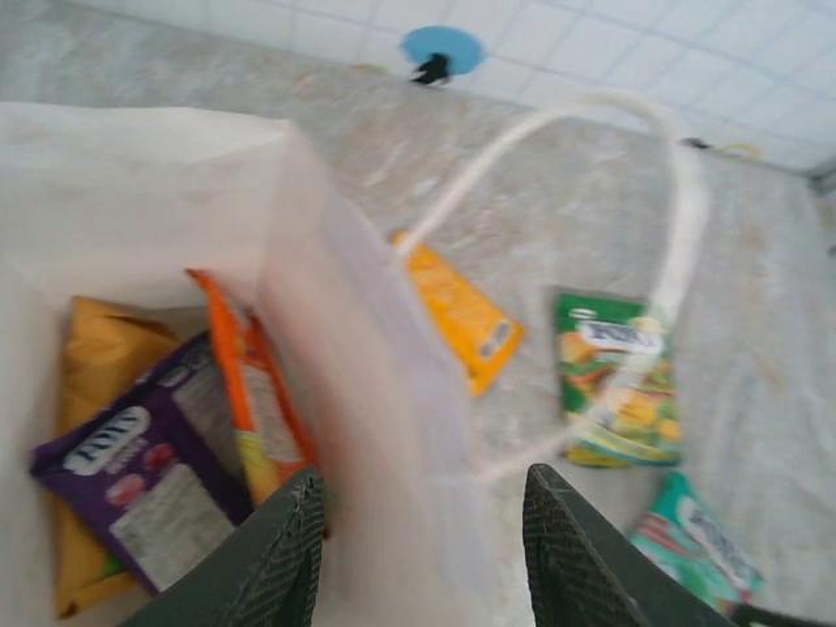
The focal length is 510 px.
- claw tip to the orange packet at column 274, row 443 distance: 19.9 centimeters.
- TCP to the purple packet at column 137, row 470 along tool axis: 12.0 centimeters.
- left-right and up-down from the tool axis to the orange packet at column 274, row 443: Left: 7.8 centimeters; down: 11.4 centimeters.
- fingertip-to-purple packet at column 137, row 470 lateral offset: Left: 14.2 centimeters.
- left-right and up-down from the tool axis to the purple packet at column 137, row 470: Left: 14.2 centimeters; down: 11.3 centimeters.
